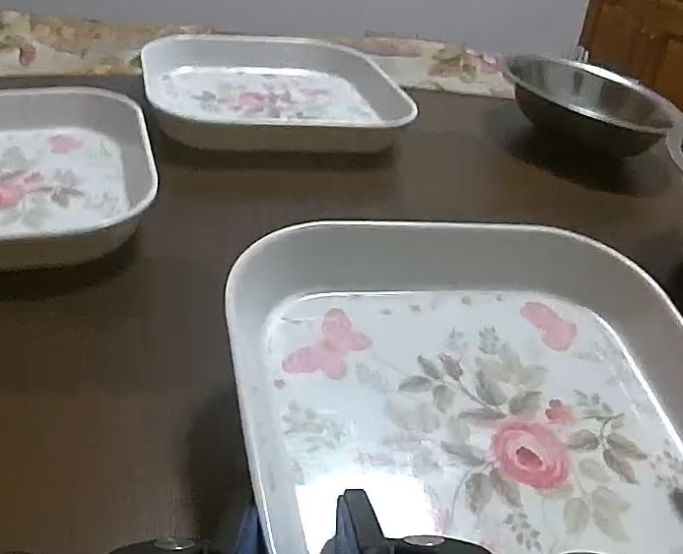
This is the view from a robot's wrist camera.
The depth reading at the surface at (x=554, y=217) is 373 millimetres.
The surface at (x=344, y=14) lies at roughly 2233 millimetres from the camera.
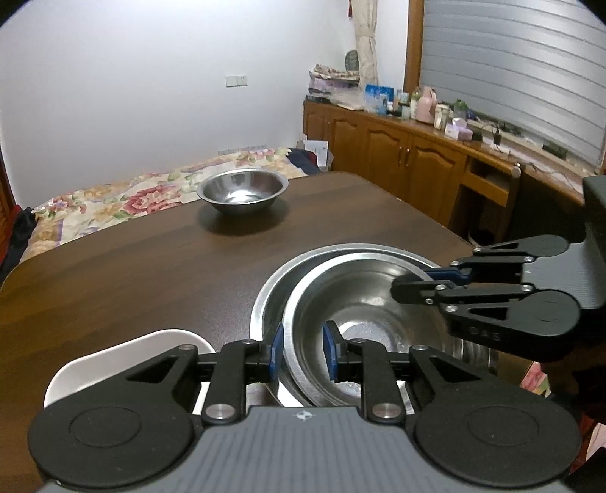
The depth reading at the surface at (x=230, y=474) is 42 millimetres.
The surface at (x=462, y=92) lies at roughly 1369 millimetres from the camera.
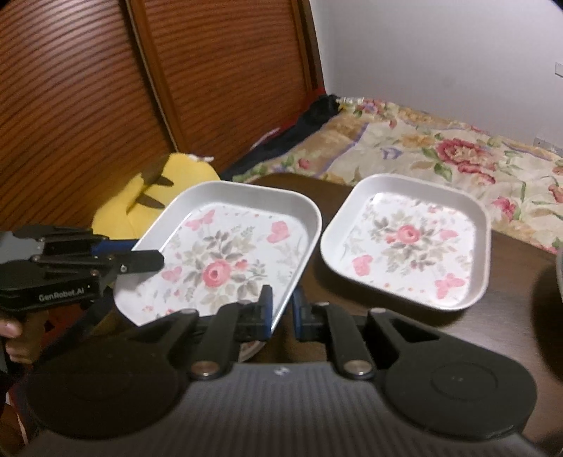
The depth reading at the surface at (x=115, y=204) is 538 millimetres.
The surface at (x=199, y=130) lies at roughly 741 millimetres from the camera.
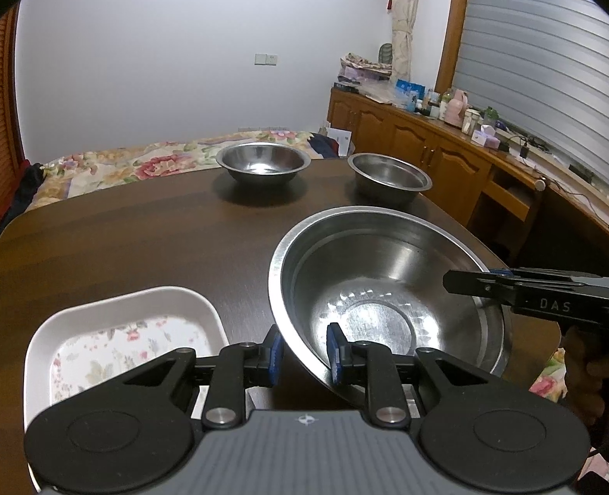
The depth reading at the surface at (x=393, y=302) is 209 millimetres.
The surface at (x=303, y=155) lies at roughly 419 millimetres from the camera.
